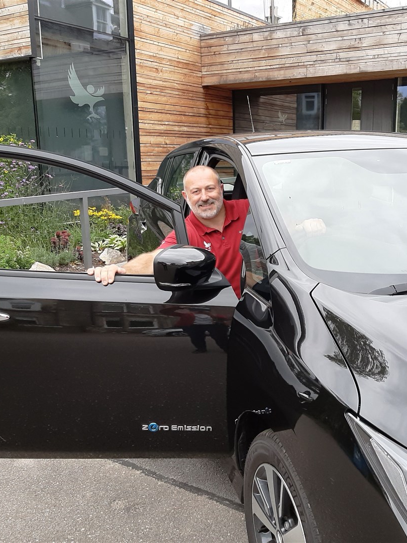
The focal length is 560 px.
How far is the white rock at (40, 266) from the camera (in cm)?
574.2
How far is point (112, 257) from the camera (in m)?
7.62
